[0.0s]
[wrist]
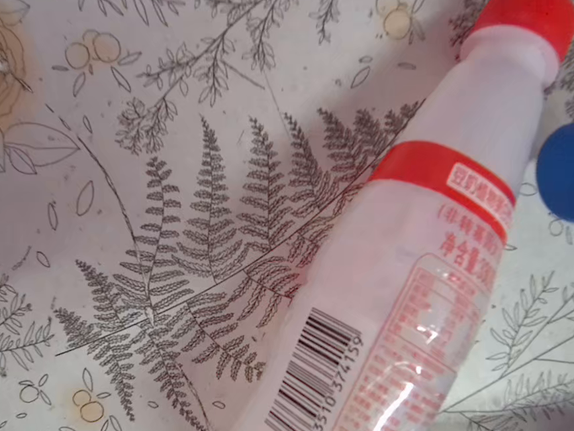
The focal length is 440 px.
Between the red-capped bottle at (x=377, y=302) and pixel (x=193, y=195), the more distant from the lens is pixel (x=193, y=195).
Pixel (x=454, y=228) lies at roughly 5.1 in from the camera.
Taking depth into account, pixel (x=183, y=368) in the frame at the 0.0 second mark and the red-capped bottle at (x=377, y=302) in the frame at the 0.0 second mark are 3.3 in apart.
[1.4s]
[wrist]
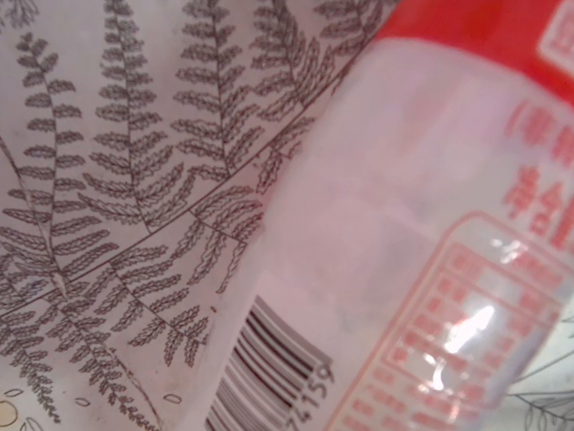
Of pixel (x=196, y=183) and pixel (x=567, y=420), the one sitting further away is pixel (x=567, y=420).
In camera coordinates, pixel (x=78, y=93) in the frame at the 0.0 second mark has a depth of 6.2 in.
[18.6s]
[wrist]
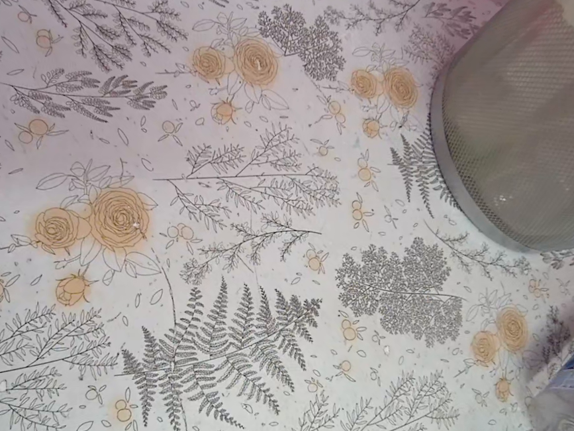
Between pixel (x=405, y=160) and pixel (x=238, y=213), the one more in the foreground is pixel (x=238, y=213).
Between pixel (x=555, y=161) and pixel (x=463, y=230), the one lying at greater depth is pixel (x=463, y=230).
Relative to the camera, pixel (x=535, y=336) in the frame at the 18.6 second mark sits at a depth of 16.8 in.
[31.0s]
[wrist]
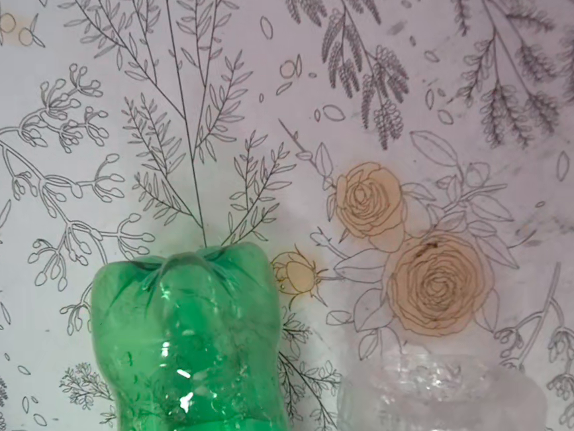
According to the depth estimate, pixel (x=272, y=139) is 7.1 in from the camera.
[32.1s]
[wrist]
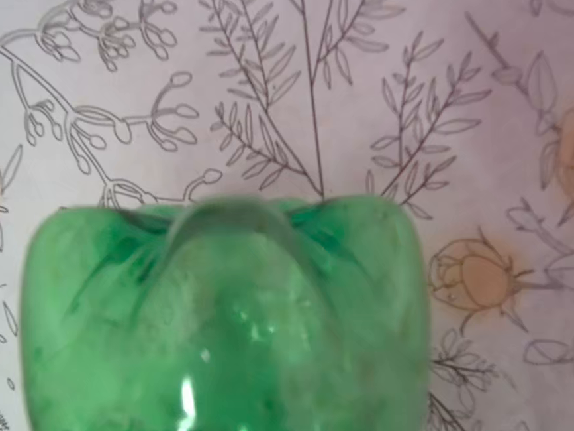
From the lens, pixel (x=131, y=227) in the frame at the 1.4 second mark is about 4.3 in away.
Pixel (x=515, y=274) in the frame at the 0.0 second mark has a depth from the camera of 7.2 in.
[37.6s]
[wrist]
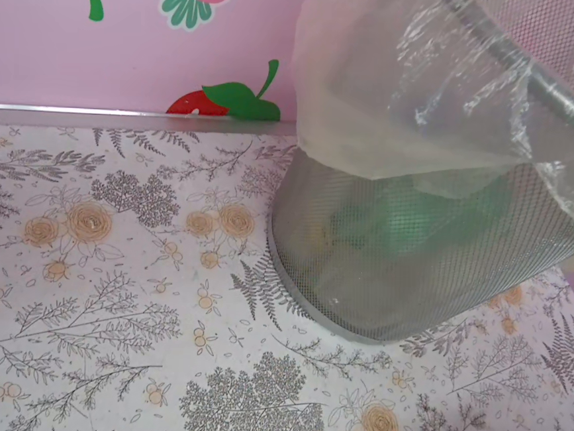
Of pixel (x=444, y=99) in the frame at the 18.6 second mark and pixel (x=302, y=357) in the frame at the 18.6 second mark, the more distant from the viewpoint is pixel (x=444, y=99) in the frame at the 18.6 second mark.
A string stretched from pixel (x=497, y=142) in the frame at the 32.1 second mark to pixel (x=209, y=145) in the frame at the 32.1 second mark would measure 2.7 in.
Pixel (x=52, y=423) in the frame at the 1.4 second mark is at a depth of 4.6 in.
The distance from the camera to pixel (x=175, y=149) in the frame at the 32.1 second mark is 4.6 in.
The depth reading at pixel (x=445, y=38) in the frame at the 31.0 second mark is 7.2 in.
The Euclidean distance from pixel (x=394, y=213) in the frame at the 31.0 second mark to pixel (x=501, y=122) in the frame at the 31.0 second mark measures 2.0 in.
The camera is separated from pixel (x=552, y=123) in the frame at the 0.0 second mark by 7.3 in.
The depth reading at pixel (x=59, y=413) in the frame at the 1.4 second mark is 4.6 in.
